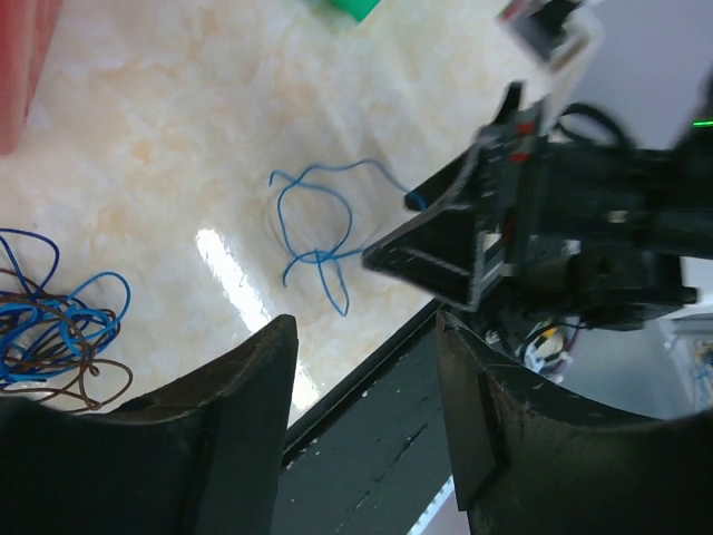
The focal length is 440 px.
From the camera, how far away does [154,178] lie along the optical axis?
27.6 cm

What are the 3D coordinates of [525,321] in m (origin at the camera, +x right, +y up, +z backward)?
(0.172, -0.056, -0.458)

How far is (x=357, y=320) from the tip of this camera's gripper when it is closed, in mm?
204

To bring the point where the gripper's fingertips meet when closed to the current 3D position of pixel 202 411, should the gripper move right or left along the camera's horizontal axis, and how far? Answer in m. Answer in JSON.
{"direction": "left", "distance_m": 0.026}

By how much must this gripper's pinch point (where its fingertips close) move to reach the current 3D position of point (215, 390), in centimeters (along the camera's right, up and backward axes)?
(-2.9, -0.4, 6.7)

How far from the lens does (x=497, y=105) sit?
496mm

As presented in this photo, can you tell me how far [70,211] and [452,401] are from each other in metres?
0.24

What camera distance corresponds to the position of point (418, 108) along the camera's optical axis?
1.384 feet

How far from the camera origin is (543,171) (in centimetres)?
22.5

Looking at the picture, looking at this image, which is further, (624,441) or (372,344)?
(372,344)

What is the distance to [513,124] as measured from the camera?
0.21m

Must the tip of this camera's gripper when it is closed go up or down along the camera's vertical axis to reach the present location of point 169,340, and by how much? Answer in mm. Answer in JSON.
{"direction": "down", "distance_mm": 26}

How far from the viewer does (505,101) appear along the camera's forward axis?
11.70 inches

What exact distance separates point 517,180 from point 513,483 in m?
0.19

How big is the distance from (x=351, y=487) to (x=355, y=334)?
0.11 m

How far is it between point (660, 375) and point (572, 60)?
1.973 ft

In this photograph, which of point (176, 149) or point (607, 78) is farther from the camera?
point (607, 78)

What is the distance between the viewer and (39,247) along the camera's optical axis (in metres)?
0.24

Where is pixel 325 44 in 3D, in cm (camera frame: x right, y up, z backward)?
(-3.1, 19.0, -36.6)

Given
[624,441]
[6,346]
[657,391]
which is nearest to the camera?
[624,441]

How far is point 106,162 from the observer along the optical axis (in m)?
0.26

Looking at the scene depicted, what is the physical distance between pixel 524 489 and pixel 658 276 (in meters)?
0.35

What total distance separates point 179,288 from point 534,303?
1.100 ft

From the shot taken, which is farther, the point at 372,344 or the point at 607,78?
the point at 607,78

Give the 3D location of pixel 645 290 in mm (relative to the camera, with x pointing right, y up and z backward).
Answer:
(224, -17, -340)

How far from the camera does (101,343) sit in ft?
0.81

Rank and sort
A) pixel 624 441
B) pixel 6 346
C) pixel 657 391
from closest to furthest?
1. pixel 624 441
2. pixel 6 346
3. pixel 657 391
